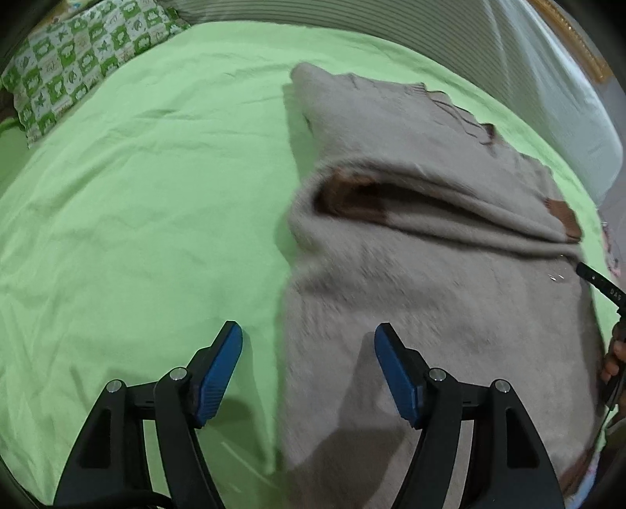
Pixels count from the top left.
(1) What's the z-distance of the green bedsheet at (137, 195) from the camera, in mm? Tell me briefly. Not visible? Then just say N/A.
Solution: Looks like 137 millimetres.
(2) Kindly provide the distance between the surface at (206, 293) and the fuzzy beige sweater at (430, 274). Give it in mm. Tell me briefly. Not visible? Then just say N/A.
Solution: Around 131 millimetres.
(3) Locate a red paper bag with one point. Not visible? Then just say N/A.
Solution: N/A
